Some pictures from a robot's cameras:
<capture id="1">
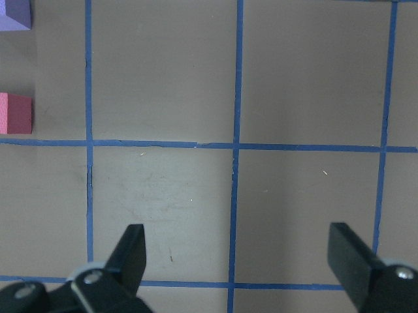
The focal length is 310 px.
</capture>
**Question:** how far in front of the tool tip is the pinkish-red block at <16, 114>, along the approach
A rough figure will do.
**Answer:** 0.31m.

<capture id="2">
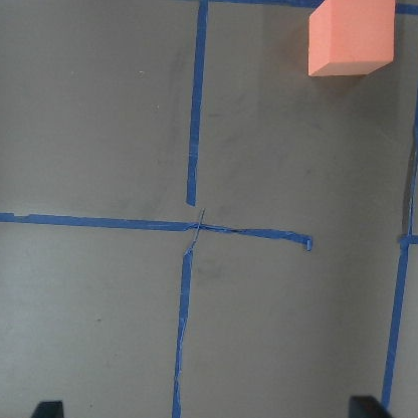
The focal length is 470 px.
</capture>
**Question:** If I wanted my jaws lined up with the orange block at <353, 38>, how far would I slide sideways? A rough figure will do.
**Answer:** 0.15m right.

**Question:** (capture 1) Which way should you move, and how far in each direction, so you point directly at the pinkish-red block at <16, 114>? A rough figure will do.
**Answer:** 0.32m left, 0.04m up.

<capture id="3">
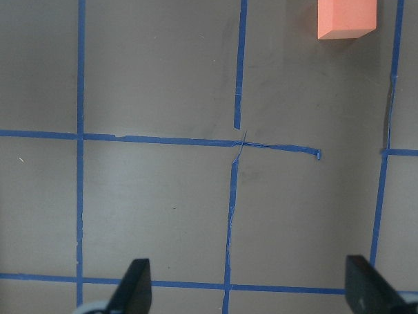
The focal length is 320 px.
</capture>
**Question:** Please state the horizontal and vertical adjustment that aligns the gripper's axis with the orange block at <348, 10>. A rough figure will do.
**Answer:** 0.15m right, 0.21m up.

